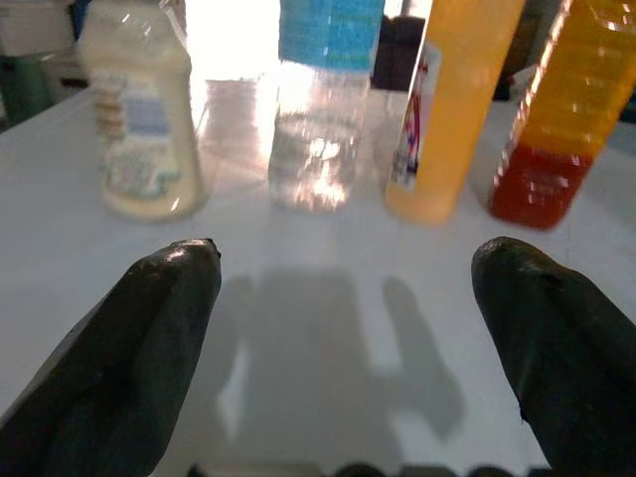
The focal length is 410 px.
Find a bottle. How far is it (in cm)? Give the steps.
Pixel: (577, 94)
Edges: (527, 93), (612, 127)
Size in the image = √((612 - 527)² + (127 - 93)²) = 92 px
Physical size ≈ 5.5 cm
Distance from the camera = focal length · physical size / size in the image = 410 · 5.5 / 92 = 24.5 cm
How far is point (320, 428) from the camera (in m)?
0.138
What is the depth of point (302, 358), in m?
0.163
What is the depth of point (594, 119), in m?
0.247
